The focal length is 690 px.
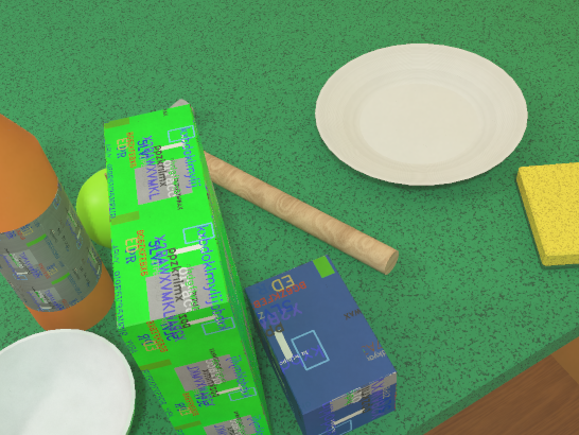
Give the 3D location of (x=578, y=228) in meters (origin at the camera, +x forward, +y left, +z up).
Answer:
(0.616, -0.263, -0.010)

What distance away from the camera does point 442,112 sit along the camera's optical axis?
761 mm

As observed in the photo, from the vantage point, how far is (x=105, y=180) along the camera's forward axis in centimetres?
64.4

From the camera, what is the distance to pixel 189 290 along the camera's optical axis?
0.372 metres

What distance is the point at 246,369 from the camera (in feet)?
1.390

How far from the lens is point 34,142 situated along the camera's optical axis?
51.3cm

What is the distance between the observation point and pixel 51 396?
0.588 meters

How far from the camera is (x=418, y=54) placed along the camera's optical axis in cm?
80.6

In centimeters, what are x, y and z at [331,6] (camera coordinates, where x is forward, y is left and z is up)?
(91.8, -5.6, 28.2)

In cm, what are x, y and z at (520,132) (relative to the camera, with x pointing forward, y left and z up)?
(70.2, -23.8, 8.8)

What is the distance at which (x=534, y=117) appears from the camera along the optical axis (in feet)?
2.453

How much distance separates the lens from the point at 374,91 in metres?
0.792
